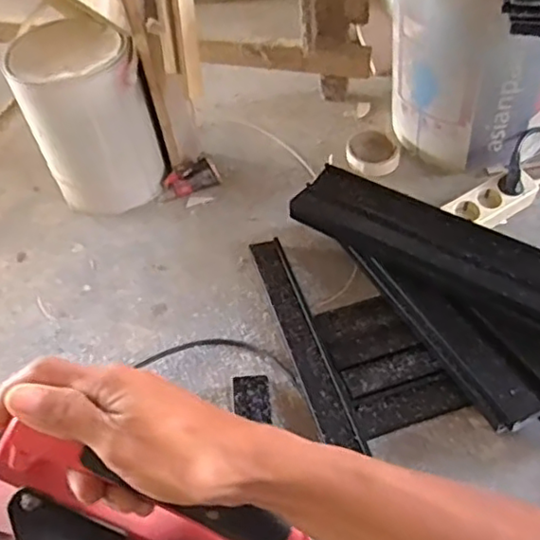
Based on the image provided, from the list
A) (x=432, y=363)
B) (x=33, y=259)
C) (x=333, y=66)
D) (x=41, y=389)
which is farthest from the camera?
(x=333, y=66)

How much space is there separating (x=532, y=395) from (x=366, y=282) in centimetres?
27.0

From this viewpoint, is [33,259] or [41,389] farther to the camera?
[33,259]

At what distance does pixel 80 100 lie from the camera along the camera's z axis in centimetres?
88.1

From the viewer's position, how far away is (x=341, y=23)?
40.41 inches

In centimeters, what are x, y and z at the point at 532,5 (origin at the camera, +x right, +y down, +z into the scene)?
(24.1, -24.2, 57.5)

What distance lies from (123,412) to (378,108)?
919 mm

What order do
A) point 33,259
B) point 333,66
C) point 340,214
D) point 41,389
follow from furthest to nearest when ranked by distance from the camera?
1. point 333,66
2. point 33,259
3. point 340,214
4. point 41,389

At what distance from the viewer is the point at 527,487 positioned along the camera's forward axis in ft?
2.166

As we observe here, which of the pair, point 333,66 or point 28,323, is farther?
point 333,66

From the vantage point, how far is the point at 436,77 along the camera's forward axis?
0.921 meters

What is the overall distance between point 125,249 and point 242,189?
20.4cm

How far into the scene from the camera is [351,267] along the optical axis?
889mm

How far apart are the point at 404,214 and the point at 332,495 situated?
57.0cm

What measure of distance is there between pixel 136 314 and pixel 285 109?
47.8 cm

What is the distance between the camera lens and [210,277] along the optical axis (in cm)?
91.9

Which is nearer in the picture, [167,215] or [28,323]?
[28,323]

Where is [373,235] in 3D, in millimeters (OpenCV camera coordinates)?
(137, -45, 824)

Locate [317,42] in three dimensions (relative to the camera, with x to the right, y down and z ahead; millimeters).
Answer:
(80, -372, 1058)

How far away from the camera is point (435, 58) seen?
35.61 inches

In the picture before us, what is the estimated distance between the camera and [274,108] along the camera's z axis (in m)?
1.146

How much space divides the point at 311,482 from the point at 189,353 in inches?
20.61

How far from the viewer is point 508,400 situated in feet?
2.247
